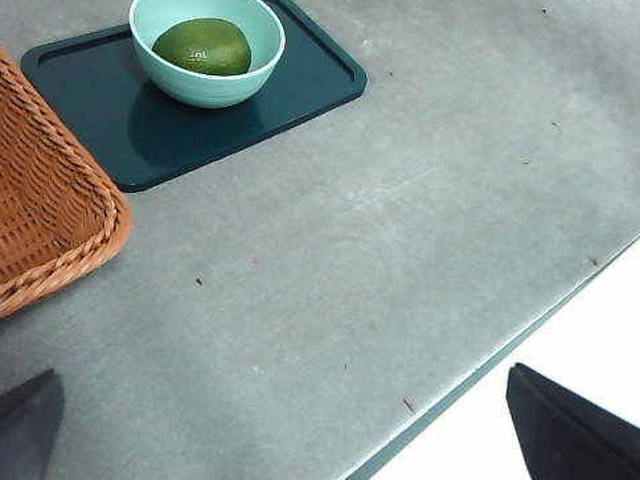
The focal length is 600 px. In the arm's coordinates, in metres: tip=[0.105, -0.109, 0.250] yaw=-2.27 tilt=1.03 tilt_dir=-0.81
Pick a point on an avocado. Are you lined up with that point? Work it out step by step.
Avocado: pixel (202, 46)
Spot straight below the gripper: below the picture
Gap right in the picture ≈ -0.038 m
Gap up in the picture ≈ 0.359 m
Picture right, in the arm's axes = (cos(yaw), sin(yaw)) = (cos(-2.27), sin(-2.27)) = (-0.644, -0.765)
Picture up, in the arm's axes = (-sin(yaw), cos(yaw)) = (0.765, -0.644)
Move = gap right × picture right + gap up × picture up = -0.038 × (-0.644, -0.765) + 0.359 × (0.765, -0.644) = (0.299, -0.202) m
New position = tip + move = (0.105, -0.109) + (0.299, -0.202) = (0.404, -0.311) m
Distance to move = √(0.299² + (-0.202)²) = 0.361 m
Lined up (within 0.02 m)? 0.361 ≥ 0.02, so no
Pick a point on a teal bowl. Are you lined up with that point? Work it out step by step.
Teal bowl: pixel (251, 76)
Spot straight below the gripper: below the picture
Gap right in the picture ≈ 0.002 m
Gap up in the picture ≈ 0.327 m
Picture right, in the arm's axes = (cos(yaw), sin(yaw)) = (cos(-2.27), sin(-2.27)) = (-0.644, -0.765)
Picture up, in the arm's axes = (-sin(yaw), cos(yaw)) = (0.765, -0.644)
Move = gap right × picture right + gap up × picture up = 0.002 × (-0.644, -0.765) + 0.327 × (0.765, -0.644) = (0.249, -0.212) m
New position = tip + move = (0.105, -0.109) + (0.249, -0.212) = (0.354, -0.321) m
Distance to move = √(0.249² + (-0.212)²) = 0.327 m
Lined up (within 0.02 m)? 0.327 ≥ 0.02, so no
